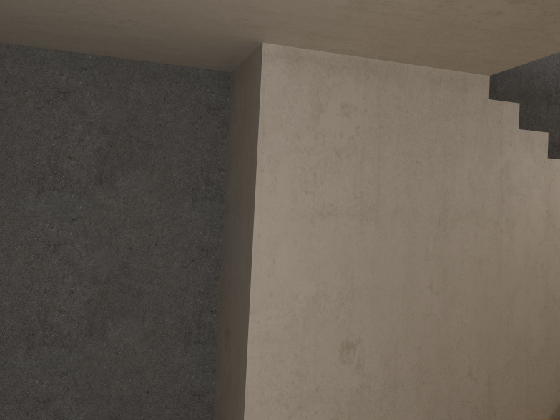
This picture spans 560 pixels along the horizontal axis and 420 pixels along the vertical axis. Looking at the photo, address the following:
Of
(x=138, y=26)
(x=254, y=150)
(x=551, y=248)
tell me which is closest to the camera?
(x=138, y=26)

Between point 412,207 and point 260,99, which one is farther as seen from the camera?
point 412,207

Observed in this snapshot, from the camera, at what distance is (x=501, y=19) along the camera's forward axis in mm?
3142

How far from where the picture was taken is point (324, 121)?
387cm

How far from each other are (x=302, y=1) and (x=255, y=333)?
6.14ft

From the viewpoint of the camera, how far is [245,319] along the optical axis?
378 cm

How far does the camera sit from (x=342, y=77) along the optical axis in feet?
12.8

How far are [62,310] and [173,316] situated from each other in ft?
2.36

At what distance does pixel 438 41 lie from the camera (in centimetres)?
356

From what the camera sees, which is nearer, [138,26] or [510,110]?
[138,26]

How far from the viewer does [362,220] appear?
12.9 ft

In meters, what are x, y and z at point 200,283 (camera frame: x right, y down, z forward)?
(-0.55, 0.51, 4.43)

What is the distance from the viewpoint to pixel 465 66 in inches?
160

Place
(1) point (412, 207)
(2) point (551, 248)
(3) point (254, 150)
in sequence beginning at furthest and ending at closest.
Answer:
1. (2) point (551, 248)
2. (1) point (412, 207)
3. (3) point (254, 150)

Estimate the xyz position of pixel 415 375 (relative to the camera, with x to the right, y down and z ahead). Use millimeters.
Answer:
(862, 1055, 4043)

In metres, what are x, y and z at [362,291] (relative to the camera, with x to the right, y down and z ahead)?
(0.52, 0.50, 3.94)

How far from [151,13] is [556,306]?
3.29 metres

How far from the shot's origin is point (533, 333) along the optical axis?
14.2 ft

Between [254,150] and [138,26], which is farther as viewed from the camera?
[254,150]

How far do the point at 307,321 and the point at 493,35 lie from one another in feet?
6.37

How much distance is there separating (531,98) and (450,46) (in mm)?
2029

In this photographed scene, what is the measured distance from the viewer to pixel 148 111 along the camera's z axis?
434cm

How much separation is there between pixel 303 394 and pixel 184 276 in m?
1.19
